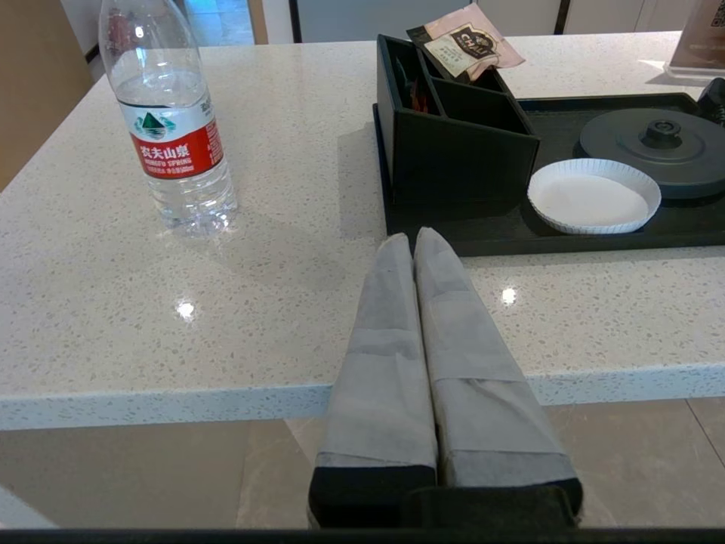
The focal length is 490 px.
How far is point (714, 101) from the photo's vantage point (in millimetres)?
491

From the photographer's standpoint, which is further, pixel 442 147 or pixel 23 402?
pixel 442 147

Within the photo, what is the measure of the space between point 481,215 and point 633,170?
0.469 ft

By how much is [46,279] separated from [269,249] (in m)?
0.17

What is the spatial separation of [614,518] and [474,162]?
104.3 cm

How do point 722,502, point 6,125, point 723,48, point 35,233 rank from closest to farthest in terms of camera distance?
point 35,233 < point 723,48 < point 722,502 < point 6,125

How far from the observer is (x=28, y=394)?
1.014 feet

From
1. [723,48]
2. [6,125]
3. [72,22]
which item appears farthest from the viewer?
[72,22]

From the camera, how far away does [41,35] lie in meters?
2.11

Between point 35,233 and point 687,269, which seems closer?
point 687,269

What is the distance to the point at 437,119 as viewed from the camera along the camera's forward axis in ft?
1.16

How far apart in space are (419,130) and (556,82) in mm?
356

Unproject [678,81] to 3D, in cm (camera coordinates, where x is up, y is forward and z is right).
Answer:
(24.0, 60.8, 39.9)

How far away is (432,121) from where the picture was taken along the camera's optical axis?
1.160ft

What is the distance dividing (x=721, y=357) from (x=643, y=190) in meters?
0.16

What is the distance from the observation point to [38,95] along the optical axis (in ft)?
6.64

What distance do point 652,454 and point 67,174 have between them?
1.32 m

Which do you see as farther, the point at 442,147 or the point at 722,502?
the point at 722,502

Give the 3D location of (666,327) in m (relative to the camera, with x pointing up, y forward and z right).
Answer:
(-0.037, 0.323, 0.204)

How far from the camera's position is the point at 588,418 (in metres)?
1.23

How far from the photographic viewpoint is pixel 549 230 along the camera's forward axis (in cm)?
38.9

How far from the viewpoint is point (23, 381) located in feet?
1.04

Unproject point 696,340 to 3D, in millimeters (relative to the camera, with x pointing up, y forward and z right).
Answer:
(-45, 314, 220)
